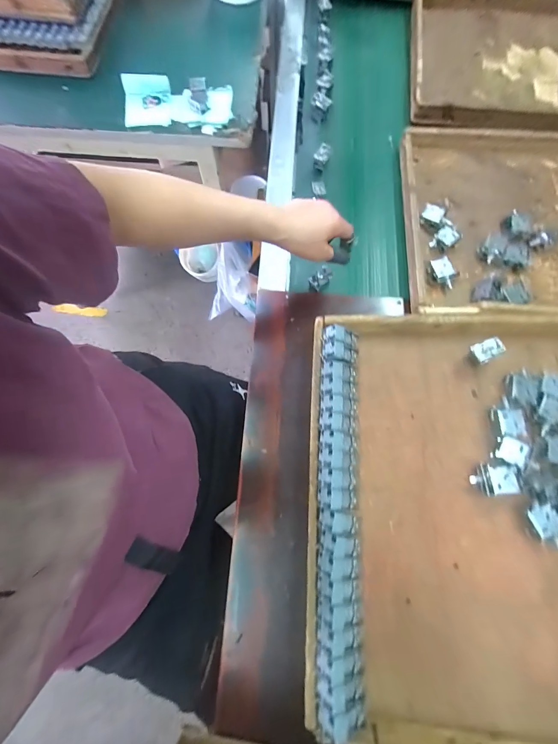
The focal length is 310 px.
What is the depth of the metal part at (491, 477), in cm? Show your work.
Endpoints: (469, 479), (520, 479)
True size: about 6.7 cm
Size in pixels = 520 - 469 = 51 px
Distance = focal length * true size / size in pixels = 310 * 6.7 / 51 = 40.7 cm
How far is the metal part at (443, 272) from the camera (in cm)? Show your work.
Endpoints: (443, 255), (443, 289)
True size: about 5.8 cm
Size in pixels = 289 - 255 = 34 px
Distance = focal length * true size / size in pixels = 310 * 5.8 / 34 = 52.9 cm
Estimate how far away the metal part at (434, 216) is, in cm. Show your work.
Endpoints: (432, 204), (432, 230)
True size: about 4.7 cm
Size in pixels = 230 - 204 = 26 px
Distance = focal length * true size / size in pixels = 310 * 4.7 / 26 = 56.0 cm
